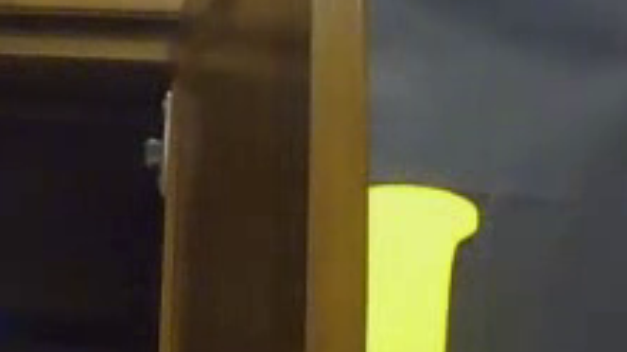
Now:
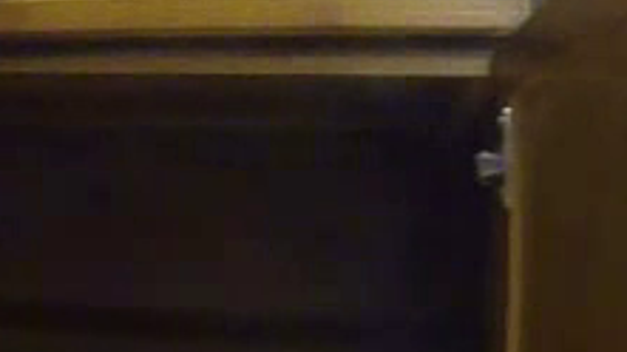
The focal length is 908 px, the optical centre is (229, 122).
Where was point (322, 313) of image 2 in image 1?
[41, 311]
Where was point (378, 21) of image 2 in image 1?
[52, 1]
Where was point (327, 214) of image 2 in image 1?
[49, 209]
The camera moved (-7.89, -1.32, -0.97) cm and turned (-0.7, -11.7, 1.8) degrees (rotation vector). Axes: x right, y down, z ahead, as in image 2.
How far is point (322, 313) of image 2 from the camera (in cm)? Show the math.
Same point in image 1: (41, 311)
Lens distortion: too large to triangulate
Depth ≈ 76.0 cm
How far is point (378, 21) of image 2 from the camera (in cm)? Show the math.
Same point in image 1: (52, 1)
Lens distortion: too large to triangulate
Depth ≈ 47.8 cm
